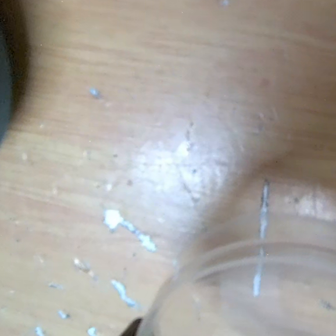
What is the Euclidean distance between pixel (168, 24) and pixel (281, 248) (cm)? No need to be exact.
5cm

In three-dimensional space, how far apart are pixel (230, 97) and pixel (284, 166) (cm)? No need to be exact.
2cm

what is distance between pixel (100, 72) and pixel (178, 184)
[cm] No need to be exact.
3cm

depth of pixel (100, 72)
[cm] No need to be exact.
9cm

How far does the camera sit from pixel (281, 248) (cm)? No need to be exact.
9cm

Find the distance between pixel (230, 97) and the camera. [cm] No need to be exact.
8cm

